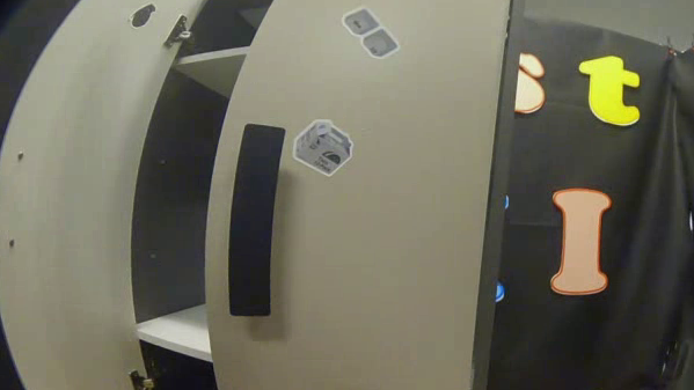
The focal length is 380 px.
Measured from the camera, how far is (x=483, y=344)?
298mm

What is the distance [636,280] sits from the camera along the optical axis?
0.700 meters

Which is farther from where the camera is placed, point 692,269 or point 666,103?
point 666,103

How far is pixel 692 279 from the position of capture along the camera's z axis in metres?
0.591

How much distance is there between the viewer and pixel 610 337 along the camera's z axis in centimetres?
70.7

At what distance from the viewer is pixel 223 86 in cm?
62.3

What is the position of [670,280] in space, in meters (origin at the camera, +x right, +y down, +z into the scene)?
(0.802, 0.232, 0.644)

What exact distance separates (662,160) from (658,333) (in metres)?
0.559

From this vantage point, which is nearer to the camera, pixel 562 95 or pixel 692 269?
pixel 692 269

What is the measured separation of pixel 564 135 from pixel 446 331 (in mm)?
799

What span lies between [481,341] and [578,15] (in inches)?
45.94

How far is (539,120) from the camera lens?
87.2cm

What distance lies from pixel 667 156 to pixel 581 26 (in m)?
0.549

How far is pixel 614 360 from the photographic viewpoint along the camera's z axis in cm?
68.5

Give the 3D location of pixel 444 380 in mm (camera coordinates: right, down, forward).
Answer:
(78, 192, 291)

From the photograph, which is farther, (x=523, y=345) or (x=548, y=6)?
(x=548, y=6)

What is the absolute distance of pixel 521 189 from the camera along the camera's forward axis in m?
0.853

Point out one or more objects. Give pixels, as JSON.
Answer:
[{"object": "white shelf", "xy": [179, 329]}]
